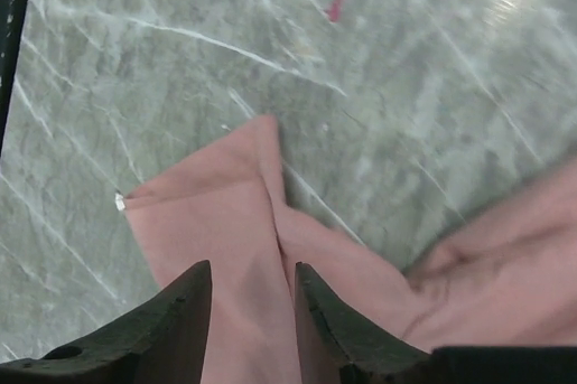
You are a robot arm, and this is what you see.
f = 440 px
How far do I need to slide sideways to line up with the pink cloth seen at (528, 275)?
From here, 4.2 in right.
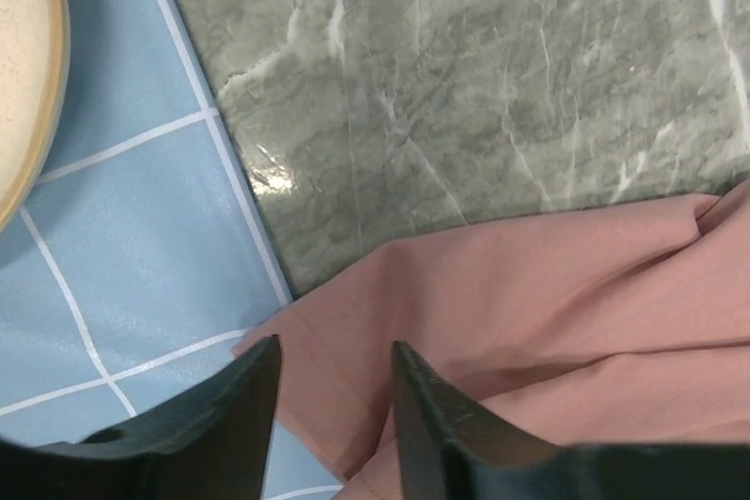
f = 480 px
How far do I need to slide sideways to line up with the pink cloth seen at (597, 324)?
From here, 4.3 in right.
